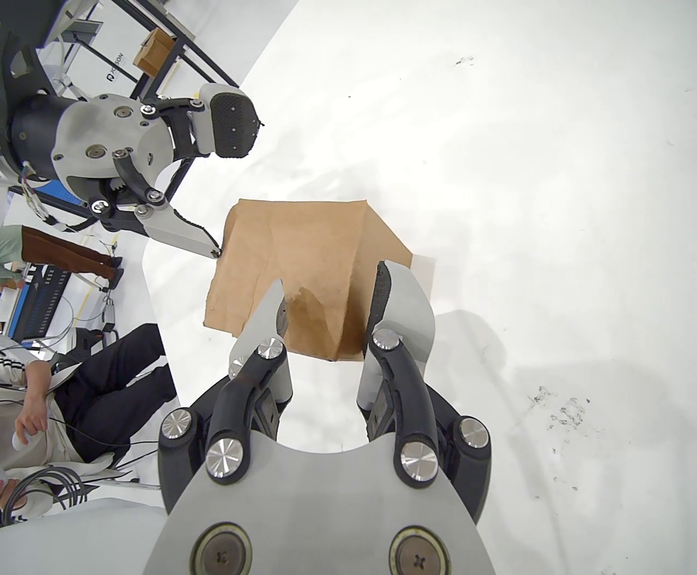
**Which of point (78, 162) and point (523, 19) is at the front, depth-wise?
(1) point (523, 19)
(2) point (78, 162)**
2

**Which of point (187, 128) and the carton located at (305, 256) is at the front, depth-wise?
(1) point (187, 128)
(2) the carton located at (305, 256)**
2

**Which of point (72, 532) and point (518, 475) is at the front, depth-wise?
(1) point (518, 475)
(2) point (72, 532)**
1

